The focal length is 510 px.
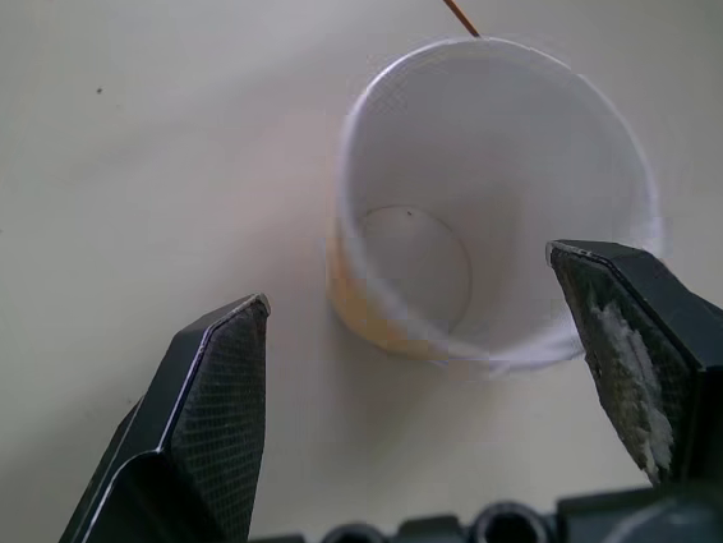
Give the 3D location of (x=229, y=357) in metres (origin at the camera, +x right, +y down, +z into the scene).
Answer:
(-0.022, 0.014, 0.082)

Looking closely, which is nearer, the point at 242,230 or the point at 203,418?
the point at 203,418

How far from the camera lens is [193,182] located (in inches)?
6.55

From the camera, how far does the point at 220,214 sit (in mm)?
166

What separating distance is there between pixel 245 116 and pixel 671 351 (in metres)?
0.15

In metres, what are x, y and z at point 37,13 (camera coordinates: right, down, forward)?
(-0.110, -0.088, 0.166)

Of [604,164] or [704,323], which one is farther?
[604,164]

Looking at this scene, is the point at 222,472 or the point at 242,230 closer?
the point at 222,472

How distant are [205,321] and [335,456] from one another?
87mm

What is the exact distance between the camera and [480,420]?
0.17m

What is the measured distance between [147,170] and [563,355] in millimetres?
137

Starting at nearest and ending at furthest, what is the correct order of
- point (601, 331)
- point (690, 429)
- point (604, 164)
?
point (690, 429), point (601, 331), point (604, 164)

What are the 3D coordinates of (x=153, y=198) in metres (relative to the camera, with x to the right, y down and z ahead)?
(-0.067, -0.024, 0.162)

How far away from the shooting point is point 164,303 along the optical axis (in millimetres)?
156

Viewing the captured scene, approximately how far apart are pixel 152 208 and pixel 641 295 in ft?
0.47

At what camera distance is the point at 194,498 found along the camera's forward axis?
65 mm

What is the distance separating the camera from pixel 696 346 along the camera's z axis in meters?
0.06

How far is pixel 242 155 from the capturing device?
0.566 ft

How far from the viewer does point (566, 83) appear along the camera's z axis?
0.394ft

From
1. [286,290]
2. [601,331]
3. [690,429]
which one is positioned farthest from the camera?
[286,290]

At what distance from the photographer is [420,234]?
178 millimetres

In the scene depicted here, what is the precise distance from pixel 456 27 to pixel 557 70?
11.0 cm

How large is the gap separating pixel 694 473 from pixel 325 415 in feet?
0.36
